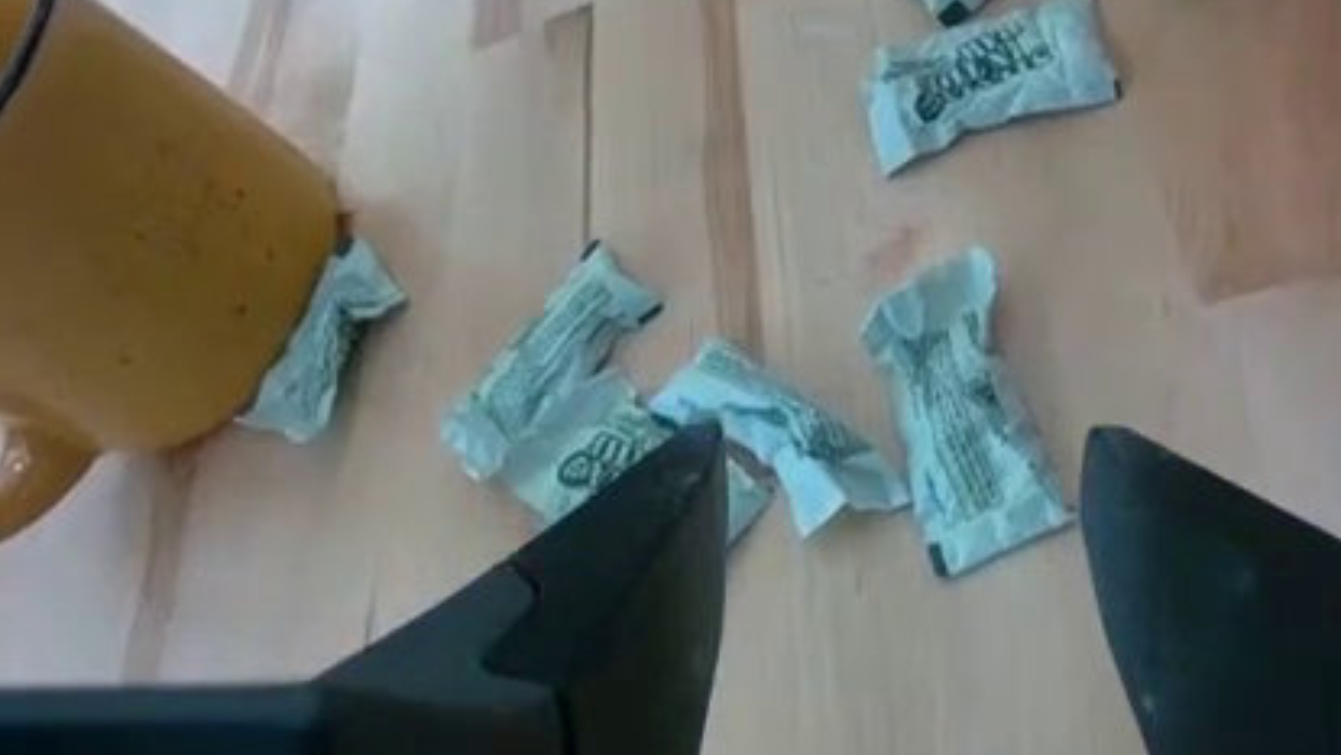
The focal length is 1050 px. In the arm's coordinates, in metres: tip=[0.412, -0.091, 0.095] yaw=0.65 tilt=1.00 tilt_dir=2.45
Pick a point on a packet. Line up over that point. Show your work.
Packet: pixel (986, 503)
Going straight down, the gripper lands at: (1044, 672)
Gap right in the image ~ -0.006 m
Gap up in the image ~ 0.028 m
Image right, in the arm's axes = (cos(yaw), sin(yaw)) = (cos(0.65), sin(0.65)) = (0.796, 0.605)
Image up, in the arm's axes = (-sin(yaw), cos(yaw)) = (-0.605, 0.796)
Move = gap right * image right + gap up * image up = -0.006 * (0.796, 0.605) + 0.028 * (-0.605, 0.796) = (-0.022, 0.019) m
New position = tip + move = (0.412, -0.091) + (-0.022, 0.019) = (0.390, -0.072) m
Distance to move = sqrt((-0.022)**2 + 0.019**2) = 0.029 m
Lined up already (within 0.02 m)? 0.029 >= 0.02, so no
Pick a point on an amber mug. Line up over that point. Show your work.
Amber mug: pixel (50, 228)
Going straight down, the gripper lands at: (1044, 672)
Gap right in the image ~ -0.187 m
Gap up in the image ~ 0.089 m
Image right, in the arm's axes = (cos(yaw), sin(yaw)) = (cos(0.65), sin(0.65)) = (0.796, 0.605)
Image up, in the arm's axes = (-sin(yaw), cos(yaw)) = (-0.605, 0.796)
Move = gap right * image right + gap up * image up = -0.187 * (0.796, 0.605) + 0.089 * (-0.605, 0.796) = (-0.203, -0.042) m
New position = tip + move = (0.412, -0.091) + (-0.203, -0.042) = (0.209, -0.133) m
Distance to move = sqrt((-0.203)**2 + (-0.042)**2) = 0.207 m
Lined up already (within 0.02 m)? 0.207 >= 0.02, so no
